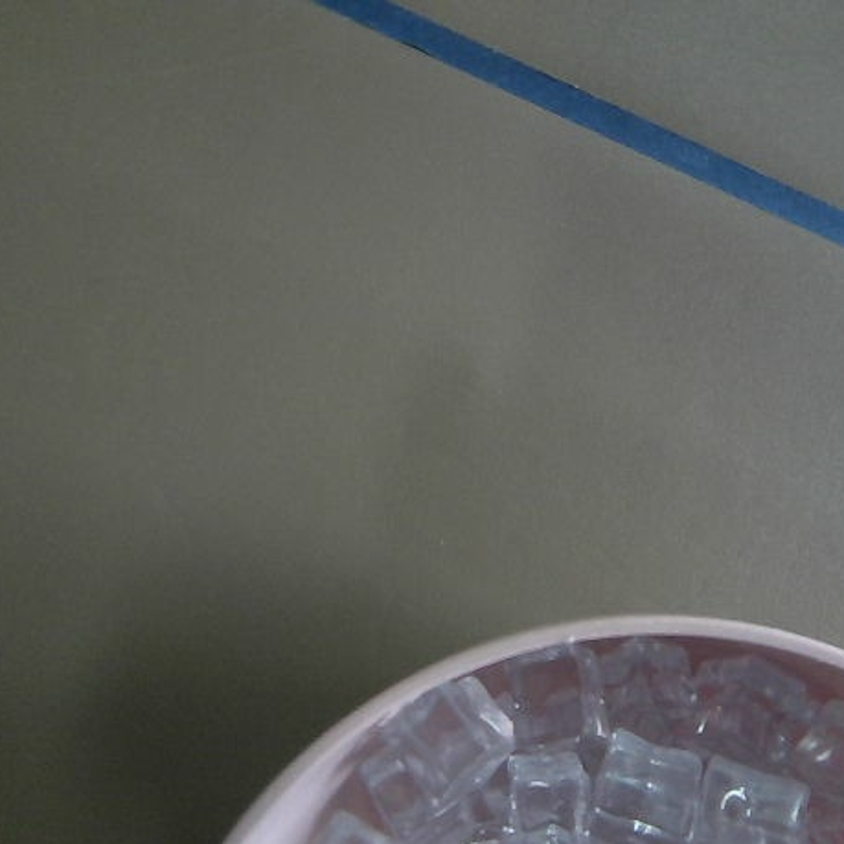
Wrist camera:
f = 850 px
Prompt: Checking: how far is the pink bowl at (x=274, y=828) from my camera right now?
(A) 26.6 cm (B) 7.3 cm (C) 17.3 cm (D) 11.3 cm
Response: C

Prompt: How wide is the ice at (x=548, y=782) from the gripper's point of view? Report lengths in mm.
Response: 19 mm.

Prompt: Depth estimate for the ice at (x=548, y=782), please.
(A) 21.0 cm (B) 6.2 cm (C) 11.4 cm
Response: A

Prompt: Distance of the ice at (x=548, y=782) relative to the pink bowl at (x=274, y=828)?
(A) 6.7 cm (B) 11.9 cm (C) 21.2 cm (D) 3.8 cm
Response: A

